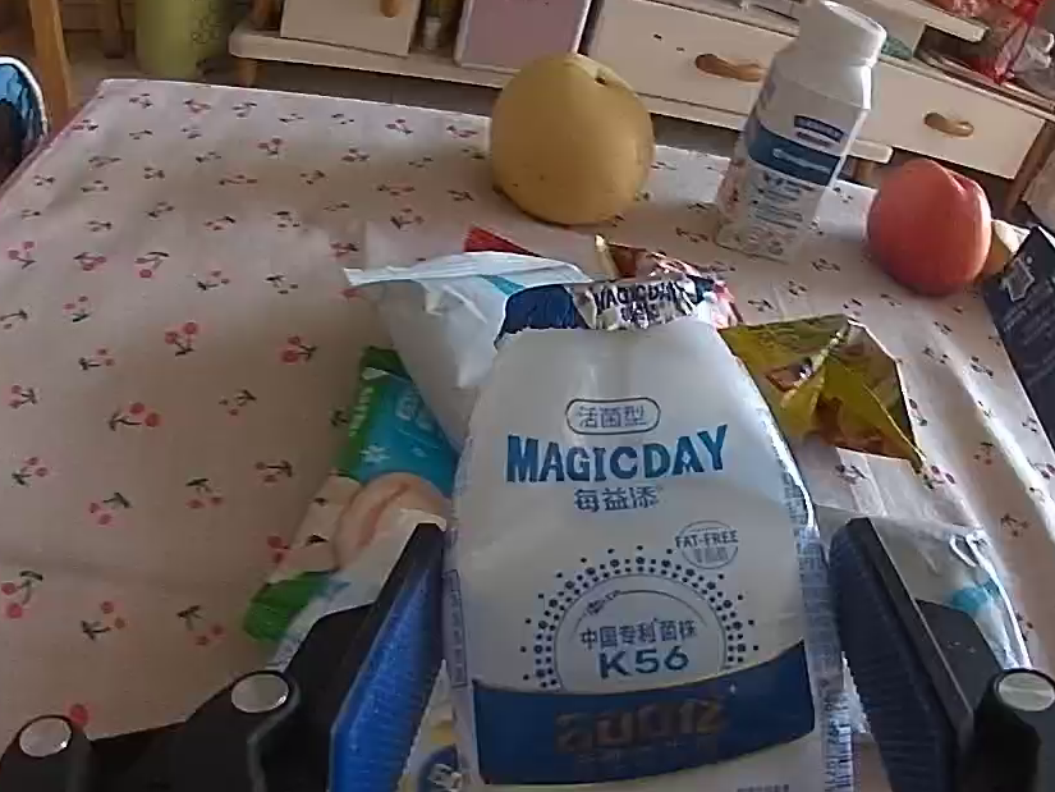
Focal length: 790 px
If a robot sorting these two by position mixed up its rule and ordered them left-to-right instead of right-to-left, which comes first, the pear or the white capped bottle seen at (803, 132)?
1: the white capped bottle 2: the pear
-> 2
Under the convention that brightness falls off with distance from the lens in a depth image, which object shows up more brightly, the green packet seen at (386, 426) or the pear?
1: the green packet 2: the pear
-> 1
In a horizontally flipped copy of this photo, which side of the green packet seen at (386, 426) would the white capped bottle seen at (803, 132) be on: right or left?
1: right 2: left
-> 2
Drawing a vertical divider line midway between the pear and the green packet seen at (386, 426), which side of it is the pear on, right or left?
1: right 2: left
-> 1
